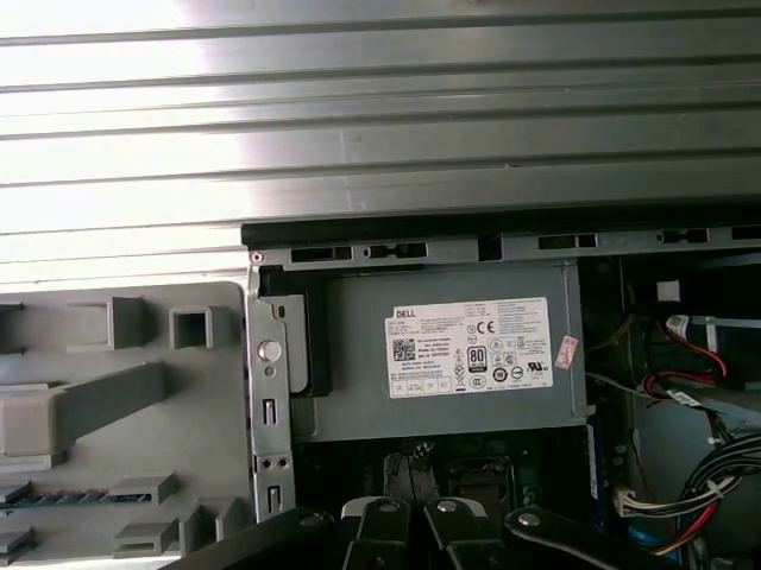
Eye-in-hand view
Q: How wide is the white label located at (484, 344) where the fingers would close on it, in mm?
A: Something like 42 mm.
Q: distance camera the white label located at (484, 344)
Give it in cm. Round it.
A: It's roughly 22 cm from the lens.
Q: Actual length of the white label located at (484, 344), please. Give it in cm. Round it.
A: It's 8 cm long.
